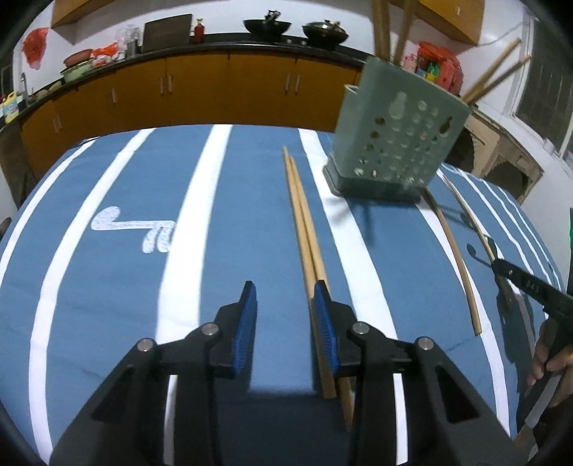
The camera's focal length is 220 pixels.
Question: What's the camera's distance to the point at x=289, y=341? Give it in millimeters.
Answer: 121

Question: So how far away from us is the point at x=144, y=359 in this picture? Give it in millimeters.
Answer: 56

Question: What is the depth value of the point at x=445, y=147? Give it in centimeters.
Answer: 18.0

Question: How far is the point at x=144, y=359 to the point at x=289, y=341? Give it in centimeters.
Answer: 8.6

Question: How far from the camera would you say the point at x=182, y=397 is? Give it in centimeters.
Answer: 4.5

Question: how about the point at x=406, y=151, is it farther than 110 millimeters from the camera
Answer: Yes.

